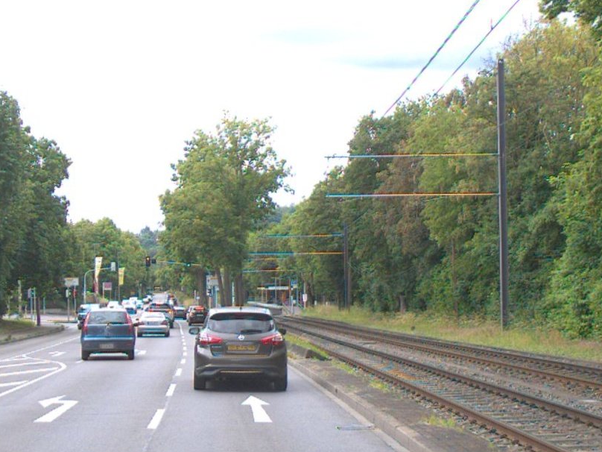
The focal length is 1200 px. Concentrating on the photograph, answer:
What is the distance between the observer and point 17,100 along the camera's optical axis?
59.0 m

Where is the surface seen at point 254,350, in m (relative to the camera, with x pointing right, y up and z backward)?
(-0.84, -2.14, -21.56)

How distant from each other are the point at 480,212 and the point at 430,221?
34.6ft

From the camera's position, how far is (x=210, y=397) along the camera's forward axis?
2080 cm

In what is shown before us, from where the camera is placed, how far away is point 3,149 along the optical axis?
5908 cm

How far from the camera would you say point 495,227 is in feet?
181

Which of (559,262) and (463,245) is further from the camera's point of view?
(463,245)

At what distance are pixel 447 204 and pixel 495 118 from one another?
335 inches

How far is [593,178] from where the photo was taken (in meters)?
38.4

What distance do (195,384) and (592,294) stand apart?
732 inches

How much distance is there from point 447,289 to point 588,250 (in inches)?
864

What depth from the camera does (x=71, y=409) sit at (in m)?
18.2

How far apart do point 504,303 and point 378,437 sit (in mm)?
37714

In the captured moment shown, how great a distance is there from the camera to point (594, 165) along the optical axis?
36.9 m

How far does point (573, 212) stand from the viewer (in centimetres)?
4369

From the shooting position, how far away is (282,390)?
22.0 meters

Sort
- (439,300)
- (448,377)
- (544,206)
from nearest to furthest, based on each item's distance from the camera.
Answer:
1. (448,377)
2. (544,206)
3. (439,300)

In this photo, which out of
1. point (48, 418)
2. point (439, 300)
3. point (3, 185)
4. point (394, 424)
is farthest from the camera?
point (439, 300)

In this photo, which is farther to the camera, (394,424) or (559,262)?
(559,262)

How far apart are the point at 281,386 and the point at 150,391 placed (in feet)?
7.92

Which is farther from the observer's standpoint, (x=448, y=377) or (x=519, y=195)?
(x=519, y=195)

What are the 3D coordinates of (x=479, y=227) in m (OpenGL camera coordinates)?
(8.20, -0.09, -55.69)

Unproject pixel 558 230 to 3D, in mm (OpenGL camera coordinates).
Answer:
(10624, -216, -50238)
